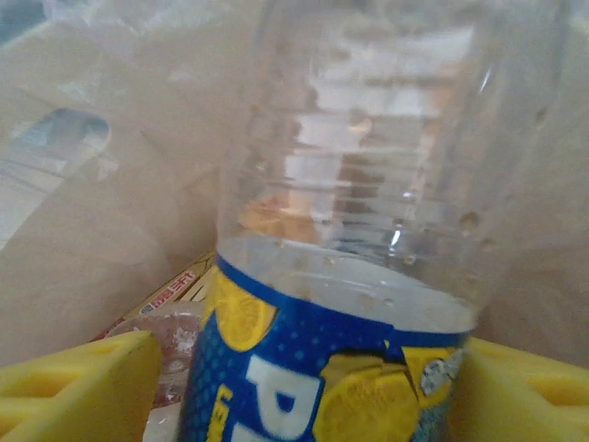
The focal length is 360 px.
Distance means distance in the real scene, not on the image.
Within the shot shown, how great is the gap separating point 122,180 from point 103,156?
1.7cm

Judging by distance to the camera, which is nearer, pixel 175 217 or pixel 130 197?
pixel 130 197

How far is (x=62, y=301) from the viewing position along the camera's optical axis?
0.192 meters

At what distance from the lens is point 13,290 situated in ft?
0.558

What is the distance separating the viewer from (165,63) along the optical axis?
134 millimetres

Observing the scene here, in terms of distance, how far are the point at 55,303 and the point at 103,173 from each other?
0.076 meters

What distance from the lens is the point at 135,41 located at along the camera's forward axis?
12.5cm

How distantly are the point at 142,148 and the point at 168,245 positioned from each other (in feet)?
0.245

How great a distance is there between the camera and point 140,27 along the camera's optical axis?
0.395 ft

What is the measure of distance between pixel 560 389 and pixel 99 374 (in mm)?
90

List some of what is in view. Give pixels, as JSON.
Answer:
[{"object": "clear bottle", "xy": [368, 184]}]

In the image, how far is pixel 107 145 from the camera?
16.5 cm

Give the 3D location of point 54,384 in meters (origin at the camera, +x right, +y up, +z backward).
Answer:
(-0.048, -0.033, -0.072)

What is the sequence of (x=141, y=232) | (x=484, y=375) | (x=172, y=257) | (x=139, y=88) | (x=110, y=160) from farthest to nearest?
(x=172, y=257) > (x=141, y=232) > (x=110, y=160) > (x=139, y=88) > (x=484, y=375)

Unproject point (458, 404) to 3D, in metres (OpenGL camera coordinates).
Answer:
(0.038, -0.042, -0.083)

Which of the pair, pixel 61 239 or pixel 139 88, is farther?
pixel 61 239

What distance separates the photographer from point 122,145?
6.59 inches

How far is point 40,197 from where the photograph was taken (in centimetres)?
16.3
